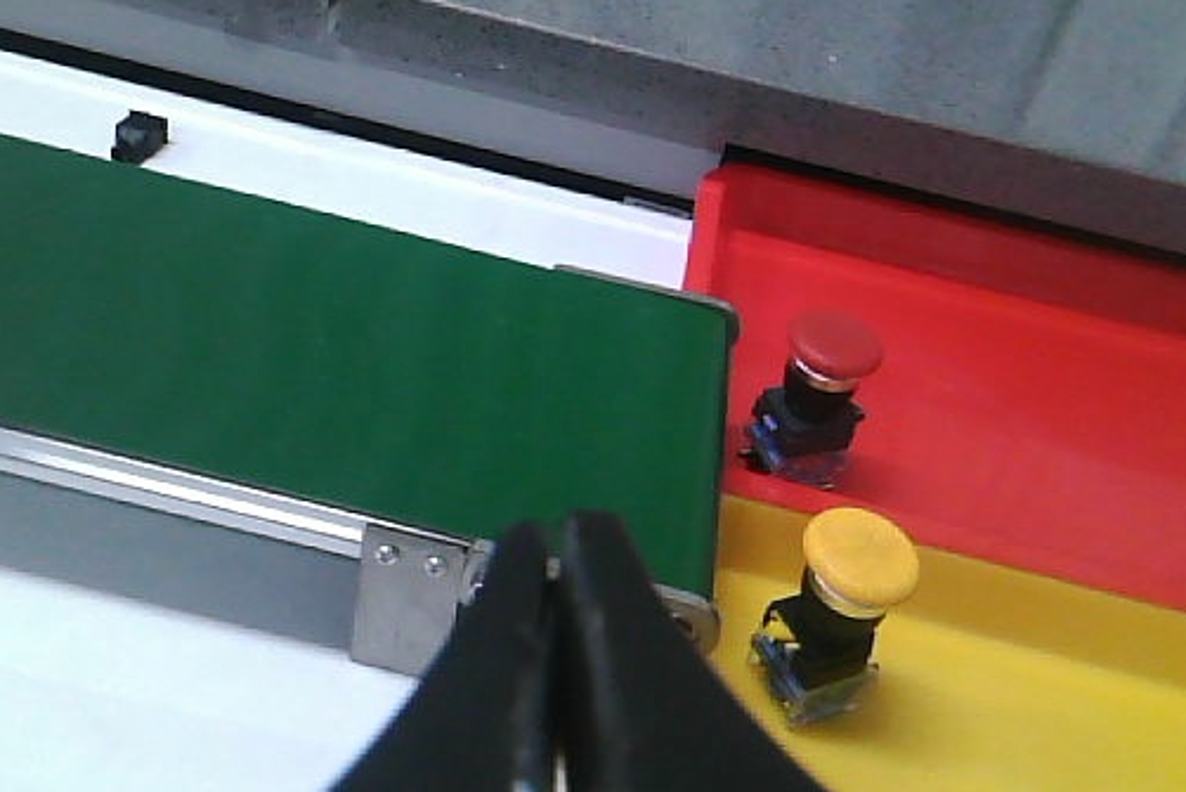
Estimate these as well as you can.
Suppose a robot must pull the red tray at 1092,414, not push it, so it lines up with the image centre. Which side of the red tray at 1092,414 should the gripper hold, right or left?
A. left
B. right
Answer:
A.
Turning the image 90 degrees counterclockwise, in which half would the yellow tray at 1057,731 land, bottom or top?
A. top
B. bottom
Answer:
A.
Would the NumPy slice img[:, img.shape[1] // 2:] include the yellow button at 861,556?
A. yes
B. no
Answer:
A.
Compared with the spot now at the image centre, does the yellow tray at 1057,731 slip out of the picture earlier or later when the camera turns left?
A. earlier
B. later
Answer:
A.
